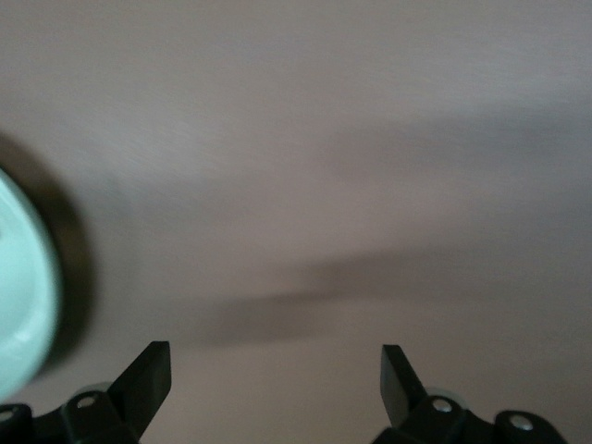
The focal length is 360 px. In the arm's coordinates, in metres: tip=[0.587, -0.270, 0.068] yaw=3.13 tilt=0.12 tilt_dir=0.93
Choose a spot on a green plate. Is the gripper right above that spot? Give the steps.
Green plate: pixel (30, 267)
Spot straight below the gripper: (291, 299)
Error right in the picture ≈ -0.173 m
Error up in the picture ≈ 0.024 m
Picture right, in the arm's axes = (cos(yaw), sin(yaw)) = (cos(3.13), sin(3.13)) = (-1.000, 0.012)
Picture up, in the arm's axes = (-sin(yaw), cos(yaw)) = (-0.012, -1.000)
Move = error right * picture right + error up * picture up = -0.173 * (-1.000, 0.012) + 0.024 * (-0.012, -1.000) = (0.173, -0.026) m
New position = tip + move = (0.587, -0.270) + (0.173, -0.026) = (0.760, -0.296) m
Distance to move = sqrt(0.173^2 + (-0.026)^2) = 0.175 m
Lined up (within 0.02 m)? 0.175 >= 0.02, so no
